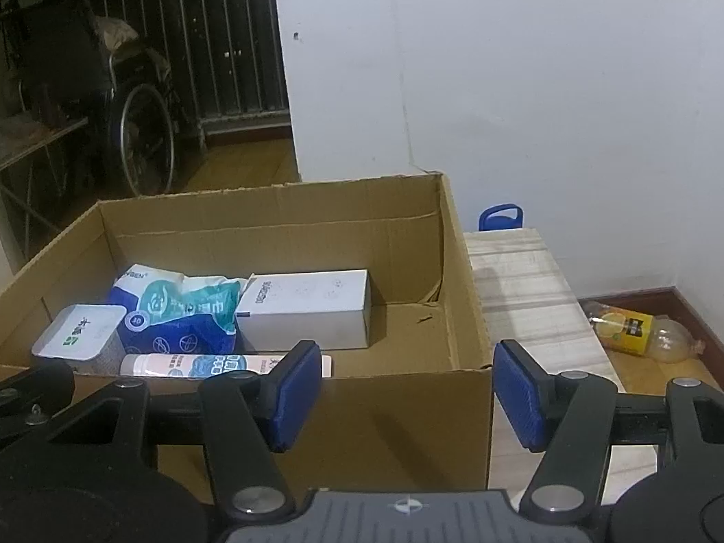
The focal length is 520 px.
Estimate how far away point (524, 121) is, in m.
0.791
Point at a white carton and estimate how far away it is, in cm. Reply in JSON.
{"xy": [327, 307], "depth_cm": 33.8}
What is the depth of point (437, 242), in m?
0.365
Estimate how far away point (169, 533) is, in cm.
4.9
